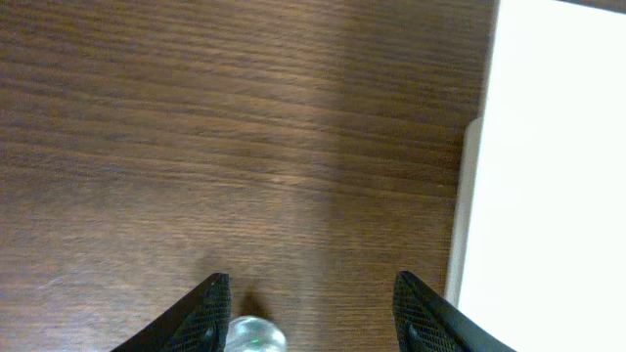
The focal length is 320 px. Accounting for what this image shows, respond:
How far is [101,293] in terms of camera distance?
0.415 feet

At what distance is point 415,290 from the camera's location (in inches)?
3.06

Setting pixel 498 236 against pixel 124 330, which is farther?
pixel 124 330

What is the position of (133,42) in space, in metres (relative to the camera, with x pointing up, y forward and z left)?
(0.052, 0.123, 0.071)

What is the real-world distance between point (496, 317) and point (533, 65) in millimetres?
78

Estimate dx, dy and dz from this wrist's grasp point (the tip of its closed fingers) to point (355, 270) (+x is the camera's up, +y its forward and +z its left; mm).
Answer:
(-8, 45, -19)

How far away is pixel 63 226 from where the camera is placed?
12.3 cm

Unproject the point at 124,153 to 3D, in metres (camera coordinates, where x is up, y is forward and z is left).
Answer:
(0.009, 0.125, 0.075)

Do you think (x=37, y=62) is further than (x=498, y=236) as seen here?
Yes

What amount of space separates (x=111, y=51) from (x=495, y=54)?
13.5cm

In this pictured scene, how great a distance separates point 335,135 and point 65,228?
11.4 centimetres

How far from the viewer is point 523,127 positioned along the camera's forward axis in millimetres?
94

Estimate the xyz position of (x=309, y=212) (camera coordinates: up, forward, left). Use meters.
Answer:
(-0.015, 0.136, 0.002)

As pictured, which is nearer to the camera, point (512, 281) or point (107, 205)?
point (512, 281)

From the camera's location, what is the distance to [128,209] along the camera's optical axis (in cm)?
12.6

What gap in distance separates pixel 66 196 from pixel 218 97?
0.232 feet

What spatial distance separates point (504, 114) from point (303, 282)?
0.099m

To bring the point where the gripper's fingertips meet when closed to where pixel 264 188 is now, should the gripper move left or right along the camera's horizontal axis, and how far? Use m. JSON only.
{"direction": "left", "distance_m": 0.020}

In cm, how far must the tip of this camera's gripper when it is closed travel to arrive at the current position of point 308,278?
4.4

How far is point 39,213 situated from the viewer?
0.122 metres

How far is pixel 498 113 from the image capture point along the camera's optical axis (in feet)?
0.299

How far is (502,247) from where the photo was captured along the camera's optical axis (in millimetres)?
97

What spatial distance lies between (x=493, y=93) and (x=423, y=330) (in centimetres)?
6.7

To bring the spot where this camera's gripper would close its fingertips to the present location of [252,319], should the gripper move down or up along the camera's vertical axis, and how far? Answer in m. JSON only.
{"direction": "down", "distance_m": 0.027}

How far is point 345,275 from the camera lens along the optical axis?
0.459 ft
